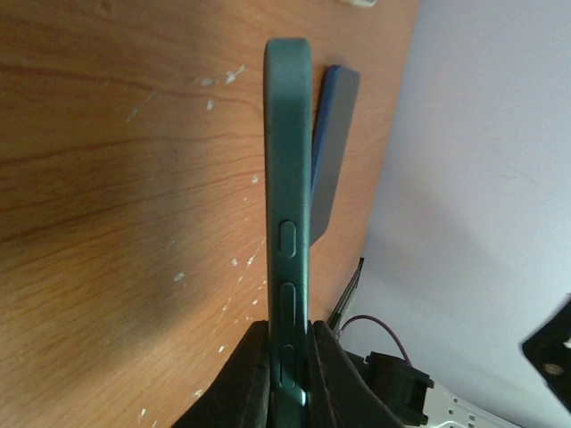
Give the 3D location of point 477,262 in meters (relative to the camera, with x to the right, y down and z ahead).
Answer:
(0.395, 0.096, 0.702)

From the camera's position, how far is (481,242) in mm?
688

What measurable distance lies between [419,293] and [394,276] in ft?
0.210

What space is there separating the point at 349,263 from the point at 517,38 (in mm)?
472

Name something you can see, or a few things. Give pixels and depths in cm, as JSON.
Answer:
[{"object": "dark green phone case", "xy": [287, 205], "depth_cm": 6.5}]

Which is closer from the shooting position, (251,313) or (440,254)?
(251,313)

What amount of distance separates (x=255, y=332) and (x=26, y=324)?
0.060 meters

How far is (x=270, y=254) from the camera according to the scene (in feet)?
0.222

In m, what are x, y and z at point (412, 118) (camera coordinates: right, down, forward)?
(0.251, -0.187, 0.671)

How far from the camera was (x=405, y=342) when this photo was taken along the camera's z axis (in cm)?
81.4

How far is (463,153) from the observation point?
25.85 inches

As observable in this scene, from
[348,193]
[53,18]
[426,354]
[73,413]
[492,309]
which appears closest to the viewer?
[53,18]

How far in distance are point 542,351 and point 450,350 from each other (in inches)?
25.49

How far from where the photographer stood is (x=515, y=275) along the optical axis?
0.679 metres

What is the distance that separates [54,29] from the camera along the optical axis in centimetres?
7.7

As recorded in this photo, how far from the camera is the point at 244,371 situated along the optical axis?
0.066m

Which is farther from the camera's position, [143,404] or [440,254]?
[440,254]

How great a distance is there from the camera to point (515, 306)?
0.695 meters
